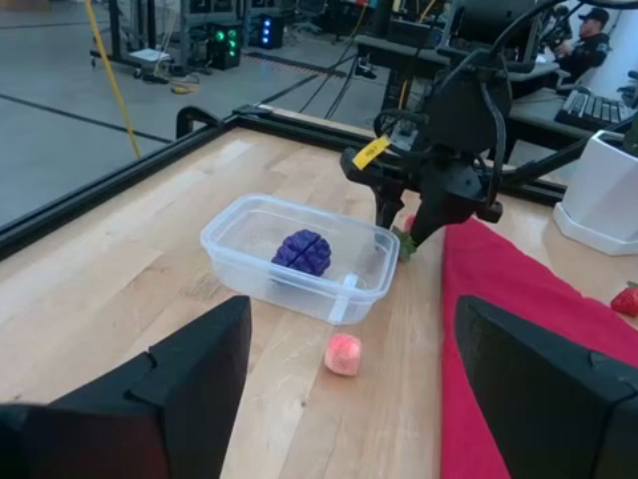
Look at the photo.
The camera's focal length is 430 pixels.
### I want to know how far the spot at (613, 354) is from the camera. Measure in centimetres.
40.7 centimetres.

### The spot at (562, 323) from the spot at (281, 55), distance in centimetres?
505.3 centimetres.

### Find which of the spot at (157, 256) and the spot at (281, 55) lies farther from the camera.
The spot at (281, 55).

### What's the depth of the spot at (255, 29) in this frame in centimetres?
480.4 centimetres.

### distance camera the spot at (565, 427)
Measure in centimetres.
6.6 centimetres.

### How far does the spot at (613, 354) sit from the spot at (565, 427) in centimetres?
42.7 centimetres.

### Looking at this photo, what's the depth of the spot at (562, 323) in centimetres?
43.5 centimetres.

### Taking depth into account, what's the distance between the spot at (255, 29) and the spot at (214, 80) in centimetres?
113.2 centimetres.

